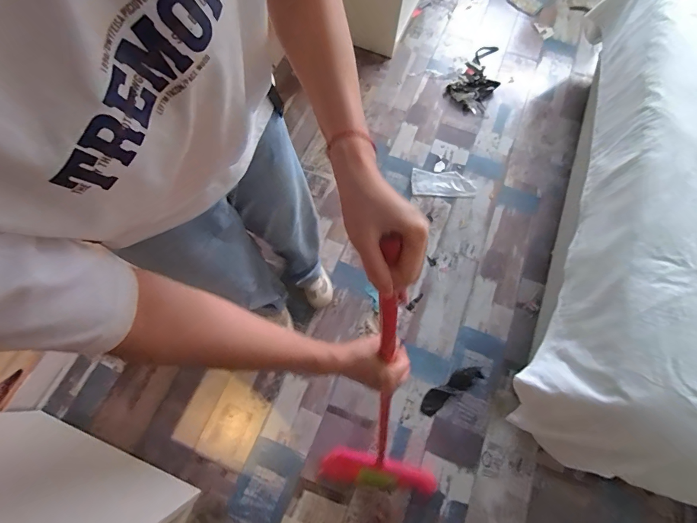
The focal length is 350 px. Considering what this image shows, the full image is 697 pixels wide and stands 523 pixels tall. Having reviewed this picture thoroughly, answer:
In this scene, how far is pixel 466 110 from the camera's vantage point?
160.3 cm

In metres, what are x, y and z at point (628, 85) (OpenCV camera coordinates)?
(0.879, -0.551, 1.086)

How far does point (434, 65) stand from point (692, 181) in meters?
1.242

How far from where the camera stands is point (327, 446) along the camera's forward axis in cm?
107.5

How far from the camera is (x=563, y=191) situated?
1369 millimetres

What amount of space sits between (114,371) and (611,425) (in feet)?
4.561

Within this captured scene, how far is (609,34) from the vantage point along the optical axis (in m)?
1.368

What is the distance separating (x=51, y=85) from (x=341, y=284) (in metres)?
1.147

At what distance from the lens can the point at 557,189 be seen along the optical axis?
138.4cm

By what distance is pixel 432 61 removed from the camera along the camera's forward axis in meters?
1.711

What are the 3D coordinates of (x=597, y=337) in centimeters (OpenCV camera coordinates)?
(56.4, 17.2, 78.4)

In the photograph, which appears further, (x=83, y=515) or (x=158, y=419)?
(x=158, y=419)

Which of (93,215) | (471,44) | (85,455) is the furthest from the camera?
(471,44)

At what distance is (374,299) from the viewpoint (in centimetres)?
127.7

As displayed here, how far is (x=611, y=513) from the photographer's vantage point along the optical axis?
1042mm

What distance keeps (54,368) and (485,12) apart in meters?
2.535

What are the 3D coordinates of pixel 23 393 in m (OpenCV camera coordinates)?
(-0.956, 0.388, 1.021)

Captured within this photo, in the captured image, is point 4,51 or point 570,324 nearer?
point 4,51

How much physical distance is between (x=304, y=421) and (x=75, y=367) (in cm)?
77.2

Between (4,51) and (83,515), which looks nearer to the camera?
(4,51)

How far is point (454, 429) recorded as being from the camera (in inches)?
43.42

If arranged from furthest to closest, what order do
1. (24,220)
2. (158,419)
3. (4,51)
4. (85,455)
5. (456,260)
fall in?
(456,260) → (158,419) → (85,455) → (24,220) → (4,51)

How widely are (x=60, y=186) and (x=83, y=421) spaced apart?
121.7 centimetres
